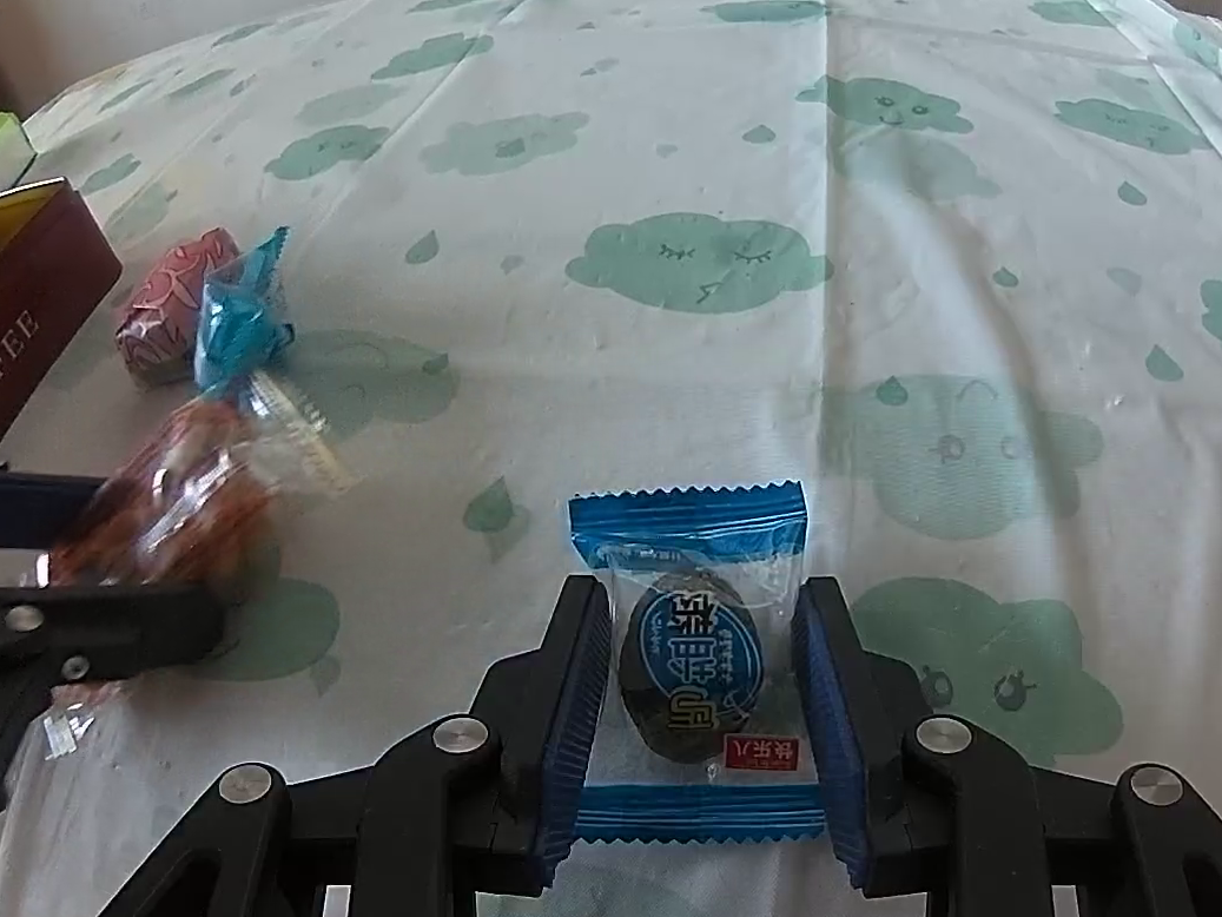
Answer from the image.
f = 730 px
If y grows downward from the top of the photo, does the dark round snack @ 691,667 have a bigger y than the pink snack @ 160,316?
Yes
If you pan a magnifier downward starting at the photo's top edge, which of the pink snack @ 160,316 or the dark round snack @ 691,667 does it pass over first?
The pink snack
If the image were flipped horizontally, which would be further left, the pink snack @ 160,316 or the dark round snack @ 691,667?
The dark round snack
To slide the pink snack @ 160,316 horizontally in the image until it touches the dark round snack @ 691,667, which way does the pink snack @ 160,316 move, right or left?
Right
